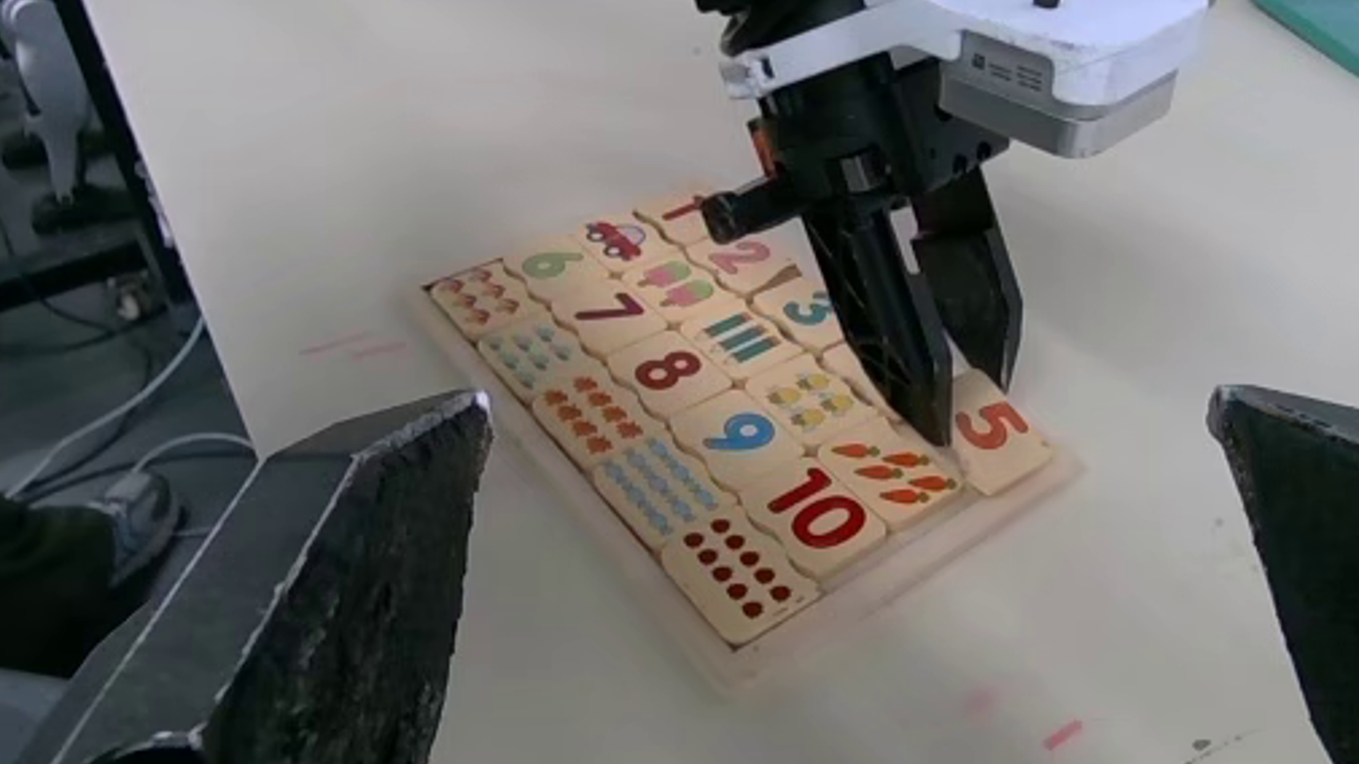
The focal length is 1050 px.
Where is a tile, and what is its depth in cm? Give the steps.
Pixel: (725, 563)
Edges: (698, 607), (774, 546)
Apparent span = √((774 - 698)² + (607 - 546)²) = 97 px
Real span ≈ 2.6 cm
Depth = focal length · real span / apparent span = 1050 · 2.6 / 97 = 28.1 cm
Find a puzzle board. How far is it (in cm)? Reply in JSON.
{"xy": [671, 369], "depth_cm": 32.9}
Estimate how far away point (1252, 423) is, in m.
0.10
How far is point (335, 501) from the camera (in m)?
0.07
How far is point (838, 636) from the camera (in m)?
0.26
